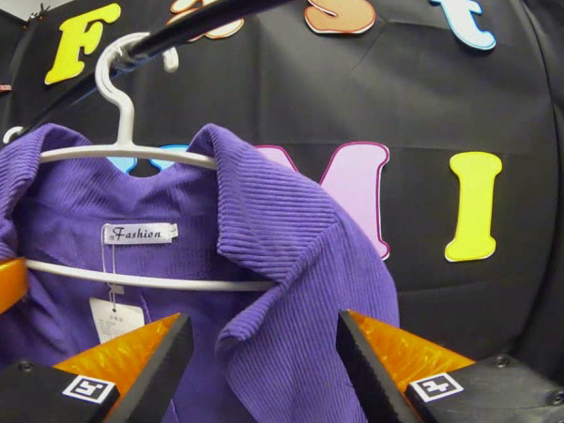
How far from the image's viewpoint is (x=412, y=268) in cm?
64.4

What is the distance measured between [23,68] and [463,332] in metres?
1.698

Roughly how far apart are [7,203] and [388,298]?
28.2 cm

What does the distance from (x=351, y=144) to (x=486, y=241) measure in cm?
44.4

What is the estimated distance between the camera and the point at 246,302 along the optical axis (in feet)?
0.620

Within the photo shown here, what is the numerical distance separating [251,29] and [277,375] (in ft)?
2.688

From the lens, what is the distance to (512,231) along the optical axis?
0.620 m

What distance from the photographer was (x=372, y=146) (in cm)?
63.7

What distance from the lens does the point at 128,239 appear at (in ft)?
0.616

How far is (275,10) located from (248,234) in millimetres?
789

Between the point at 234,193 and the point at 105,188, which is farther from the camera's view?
the point at 105,188

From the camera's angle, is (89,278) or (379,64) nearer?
(89,278)

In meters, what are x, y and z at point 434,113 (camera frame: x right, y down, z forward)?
(0.371, -0.254, 0.620)

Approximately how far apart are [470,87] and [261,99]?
55.0 cm

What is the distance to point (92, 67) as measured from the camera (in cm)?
68.0

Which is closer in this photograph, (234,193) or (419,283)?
(234,193)

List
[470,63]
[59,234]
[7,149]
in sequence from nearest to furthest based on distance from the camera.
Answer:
[7,149] < [59,234] < [470,63]

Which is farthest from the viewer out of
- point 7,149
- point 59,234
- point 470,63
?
point 470,63

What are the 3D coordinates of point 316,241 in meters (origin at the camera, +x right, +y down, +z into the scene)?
(0.022, 0.022, 0.186)

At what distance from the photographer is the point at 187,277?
190mm

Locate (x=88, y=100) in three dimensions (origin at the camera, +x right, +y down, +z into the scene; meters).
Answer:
(-0.583, -0.367, 0.709)

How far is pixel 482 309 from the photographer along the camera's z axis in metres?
0.637

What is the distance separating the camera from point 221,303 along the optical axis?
19.3 centimetres
